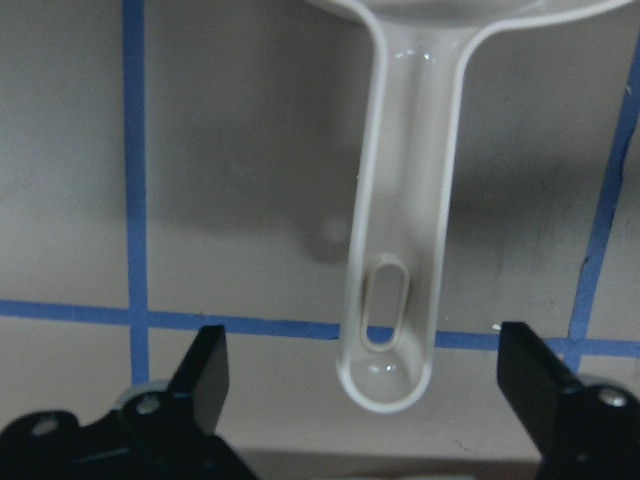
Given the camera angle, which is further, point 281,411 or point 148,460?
point 281,411

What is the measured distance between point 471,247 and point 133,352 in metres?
0.191

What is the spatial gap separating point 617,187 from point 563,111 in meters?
0.049

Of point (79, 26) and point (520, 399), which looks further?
point (79, 26)

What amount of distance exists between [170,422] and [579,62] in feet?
0.785

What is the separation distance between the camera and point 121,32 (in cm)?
22.3

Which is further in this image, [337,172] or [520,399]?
[337,172]

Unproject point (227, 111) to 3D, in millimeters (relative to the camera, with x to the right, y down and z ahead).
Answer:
(-48, -63, 229)

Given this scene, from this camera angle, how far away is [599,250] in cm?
24.2

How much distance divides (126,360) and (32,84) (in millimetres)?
148

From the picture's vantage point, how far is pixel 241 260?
24.2cm

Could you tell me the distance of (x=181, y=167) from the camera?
9.20 inches

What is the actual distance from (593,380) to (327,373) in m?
0.163

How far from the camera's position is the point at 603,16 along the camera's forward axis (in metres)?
0.223

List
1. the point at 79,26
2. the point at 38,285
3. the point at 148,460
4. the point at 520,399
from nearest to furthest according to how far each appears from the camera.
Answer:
the point at 148,460
the point at 520,399
the point at 79,26
the point at 38,285

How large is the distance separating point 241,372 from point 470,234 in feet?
0.469

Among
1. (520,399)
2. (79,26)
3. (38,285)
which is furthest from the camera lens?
(38,285)

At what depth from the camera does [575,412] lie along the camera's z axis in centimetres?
10.3

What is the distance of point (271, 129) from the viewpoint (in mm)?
231

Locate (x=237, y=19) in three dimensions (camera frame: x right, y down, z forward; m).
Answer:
(-0.042, -0.105, 0.221)

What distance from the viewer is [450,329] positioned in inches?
9.79

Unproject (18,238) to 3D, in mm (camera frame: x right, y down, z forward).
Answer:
(-158, 0, 239)

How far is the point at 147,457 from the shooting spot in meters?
0.090
